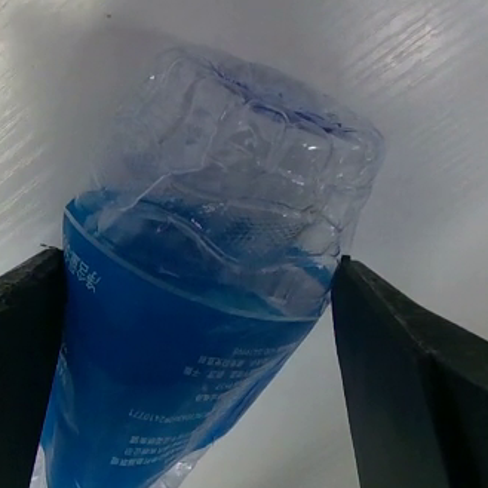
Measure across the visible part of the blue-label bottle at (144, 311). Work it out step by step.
True size: about 5.3 cm
Edges: (66, 282), (284, 363)
Size in pixels = sqrt((284 - 66)^2 + (363 - 282)^2) = 233 px
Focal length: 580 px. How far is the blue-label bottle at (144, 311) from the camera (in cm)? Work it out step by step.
Distance from the camera = focal length * true size / size in pixels = 580 * 5.3 / 233 = 13.2 cm
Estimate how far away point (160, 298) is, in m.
0.12
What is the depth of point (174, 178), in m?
0.15
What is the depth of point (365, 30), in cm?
15.3
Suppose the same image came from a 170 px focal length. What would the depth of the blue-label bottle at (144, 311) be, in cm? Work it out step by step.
Distance from the camera = focal length * true size / size in pixels = 170 * 5.3 / 233 = 3.9 cm
